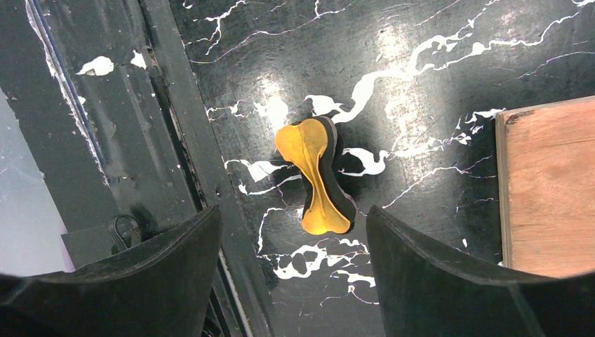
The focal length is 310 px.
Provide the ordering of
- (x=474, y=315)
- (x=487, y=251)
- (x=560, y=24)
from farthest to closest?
(x=487, y=251), (x=560, y=24), (x=474, y=315)

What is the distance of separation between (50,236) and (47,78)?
13.3 cm

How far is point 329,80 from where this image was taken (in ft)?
0.641

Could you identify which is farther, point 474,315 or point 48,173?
point 48,173

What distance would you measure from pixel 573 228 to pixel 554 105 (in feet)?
0.249

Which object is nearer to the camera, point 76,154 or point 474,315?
point 474,315

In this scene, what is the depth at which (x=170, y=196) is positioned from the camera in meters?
0.235

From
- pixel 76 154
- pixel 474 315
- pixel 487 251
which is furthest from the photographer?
pixel 76 154

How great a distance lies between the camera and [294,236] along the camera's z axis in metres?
0.225

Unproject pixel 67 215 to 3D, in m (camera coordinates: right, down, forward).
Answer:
(-0.191, 0.037, 0.249)

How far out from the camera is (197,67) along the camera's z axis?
8.12 inches

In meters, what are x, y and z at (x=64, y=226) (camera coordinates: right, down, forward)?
(-0.196, 0.046, 0.253)

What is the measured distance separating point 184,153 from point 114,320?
0.177 meters

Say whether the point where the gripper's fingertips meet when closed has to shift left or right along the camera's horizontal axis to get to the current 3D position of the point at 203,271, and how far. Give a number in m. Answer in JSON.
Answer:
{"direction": "left", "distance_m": 0.028}

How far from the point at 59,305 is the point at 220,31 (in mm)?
187

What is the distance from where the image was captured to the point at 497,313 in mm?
53

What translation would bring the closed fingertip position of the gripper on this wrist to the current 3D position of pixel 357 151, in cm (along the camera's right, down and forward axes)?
(4.7, -3.1, 5.4)

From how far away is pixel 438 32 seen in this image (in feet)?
0.590

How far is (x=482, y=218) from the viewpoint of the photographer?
20.2cm

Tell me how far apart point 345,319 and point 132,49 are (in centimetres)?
25.4

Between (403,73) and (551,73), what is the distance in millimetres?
84

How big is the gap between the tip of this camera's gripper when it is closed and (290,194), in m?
0.068

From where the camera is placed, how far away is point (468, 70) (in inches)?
7.17

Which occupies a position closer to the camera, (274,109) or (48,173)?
(274,109)

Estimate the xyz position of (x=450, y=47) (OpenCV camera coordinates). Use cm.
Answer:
(9.1, -7.4, 18.1)

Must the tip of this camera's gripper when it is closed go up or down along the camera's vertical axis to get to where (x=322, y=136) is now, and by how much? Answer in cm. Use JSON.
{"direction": "up", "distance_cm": 3.8}

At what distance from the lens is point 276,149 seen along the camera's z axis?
211 mm
